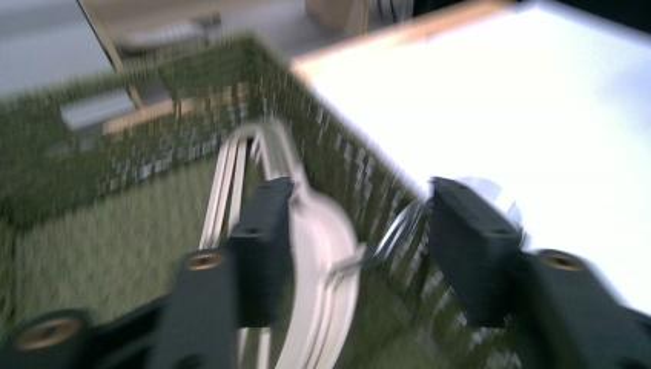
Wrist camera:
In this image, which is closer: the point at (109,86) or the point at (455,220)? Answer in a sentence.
Of the two, the point at (109,86) and the point at (455,220), the one nearest the camera is the point at (455,220).
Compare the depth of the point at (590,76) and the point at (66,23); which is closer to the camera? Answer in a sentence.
From the camera's viewpoint, the closer of the point at (590,76) and the point at (66,23) is the point at (590,76).
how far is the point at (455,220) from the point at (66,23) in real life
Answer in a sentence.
Measured point to point, the point at (66,23) and the point at (455,220) are 1.415 m apart.
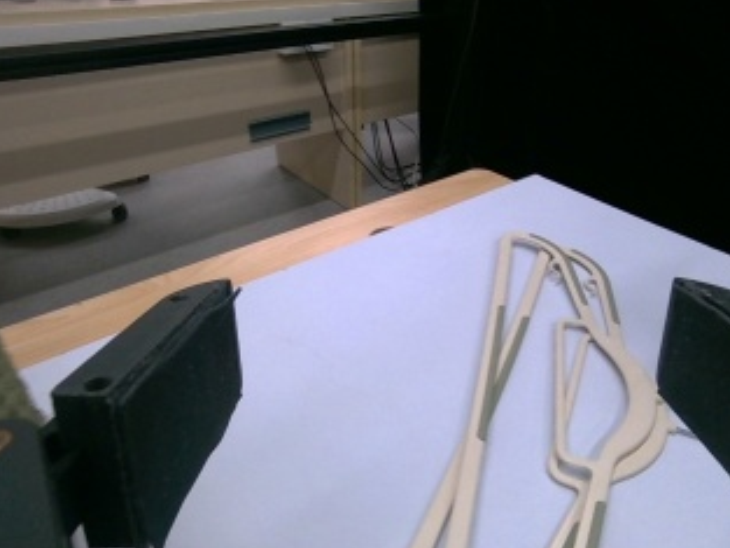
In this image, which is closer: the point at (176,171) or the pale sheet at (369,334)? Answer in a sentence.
Of the two, the point at (176,171) and the pale sheet at (369,334), the one nearest the camera is the pale sheet at (369,334).
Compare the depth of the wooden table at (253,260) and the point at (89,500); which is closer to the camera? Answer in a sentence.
From the camera's viewpoint, the closer of the wooden table at (253,260) and the point at (89,500) is the point at (89,500).
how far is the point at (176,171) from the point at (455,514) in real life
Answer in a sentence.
Measured point to point, the point at (455,514) and the point at (176,171) are 2.186 m apart.
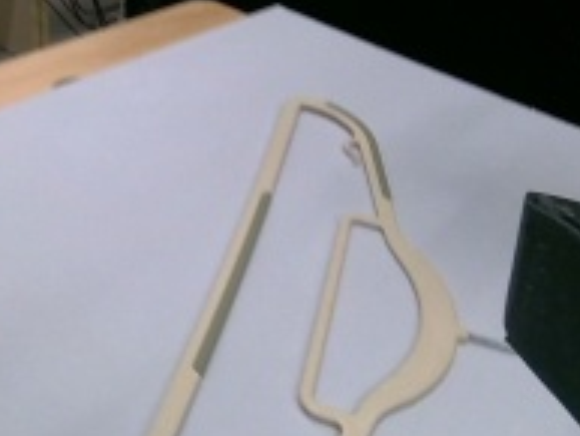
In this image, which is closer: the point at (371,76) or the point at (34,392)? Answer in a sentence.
Of the two, the point at (371,76) and the point at (34,392), the one nearest the camera is the point at (34,392).
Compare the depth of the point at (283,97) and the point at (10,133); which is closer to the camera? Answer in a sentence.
From the camera's viewpoint, the closer of the point at (283,97) and the point at (10,133) is the point at (10,133).
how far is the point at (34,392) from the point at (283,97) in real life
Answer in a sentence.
Measured point to point, the point at (283,97) and the point at (34,392) are 0.323 m apart.
